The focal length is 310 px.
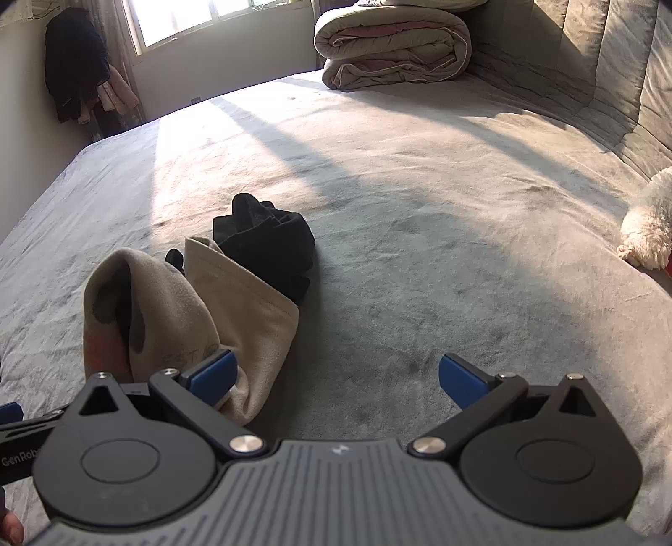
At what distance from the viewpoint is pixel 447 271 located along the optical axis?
0.965 feet

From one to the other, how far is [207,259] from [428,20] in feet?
3.241

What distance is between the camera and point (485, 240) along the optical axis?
315 mm

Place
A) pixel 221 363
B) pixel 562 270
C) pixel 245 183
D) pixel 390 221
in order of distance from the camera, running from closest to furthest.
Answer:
pixel 221 363, pixel 562 270, pixel 390 221, pixel 245 183

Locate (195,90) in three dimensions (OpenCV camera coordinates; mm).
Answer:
(-1138, -1502, 1971)

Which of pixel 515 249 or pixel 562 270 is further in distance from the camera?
pixel 515 249

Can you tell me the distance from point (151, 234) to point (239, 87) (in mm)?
2203

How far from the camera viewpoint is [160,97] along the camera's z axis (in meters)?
1.932

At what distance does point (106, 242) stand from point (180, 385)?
1.786 feet

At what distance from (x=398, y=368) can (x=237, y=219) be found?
0.268 metres

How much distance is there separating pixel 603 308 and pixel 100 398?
1.201 ft

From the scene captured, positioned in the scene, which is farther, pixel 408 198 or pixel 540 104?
pixel 540 104

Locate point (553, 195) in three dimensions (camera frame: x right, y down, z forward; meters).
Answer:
(0.301, -0.116, 0.350)

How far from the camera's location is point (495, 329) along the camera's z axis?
0.240 m

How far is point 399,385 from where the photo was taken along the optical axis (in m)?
0.223

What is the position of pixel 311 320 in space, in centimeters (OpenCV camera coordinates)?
(-2.4, 3.7, 27.7)

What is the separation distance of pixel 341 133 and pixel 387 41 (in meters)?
0.500

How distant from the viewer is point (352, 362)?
0.242m

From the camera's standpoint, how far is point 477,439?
5.7 centimetres

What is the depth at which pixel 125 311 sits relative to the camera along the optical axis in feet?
0.530

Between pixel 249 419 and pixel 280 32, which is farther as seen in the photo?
pixel 280 32

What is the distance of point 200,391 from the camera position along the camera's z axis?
0.319 feet

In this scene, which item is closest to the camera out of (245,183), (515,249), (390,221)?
(515,249)
